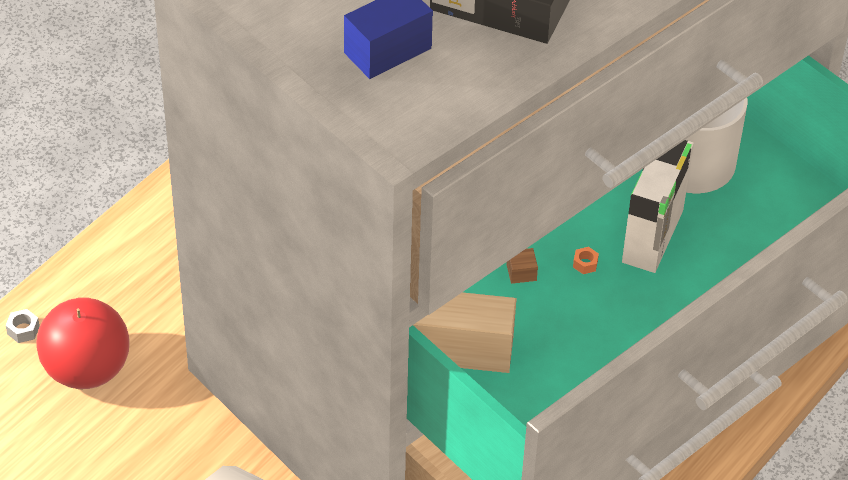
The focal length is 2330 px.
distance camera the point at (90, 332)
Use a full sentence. The camera is separated from the point at (90, 332) by 2.00 m.
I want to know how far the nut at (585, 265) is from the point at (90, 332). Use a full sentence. Measured in 3D, the distance from the nut at (585, 265) to the point at (90, 332) is 0.43 m.
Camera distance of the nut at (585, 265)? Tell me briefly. The camera depth at the nut at (585, 265) is 1.92 m.
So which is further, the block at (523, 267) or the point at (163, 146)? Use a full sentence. Of the block at (523, 267) and the point at (163, 146), the more distant from the viewpoint is the point at (163, 146).
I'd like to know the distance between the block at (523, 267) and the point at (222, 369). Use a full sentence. The estimated distance from the point at (222, 369) to the block at (523, 267) is 0.29 m.
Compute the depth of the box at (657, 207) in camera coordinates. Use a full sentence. Along the camera's viewing axis, the box at (657, 207) is 1.87 m out.
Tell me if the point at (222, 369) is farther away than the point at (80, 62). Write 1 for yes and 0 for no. 0
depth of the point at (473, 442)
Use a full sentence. From where the picture was taken, the point at (473, 442) is about 1.76 m away.
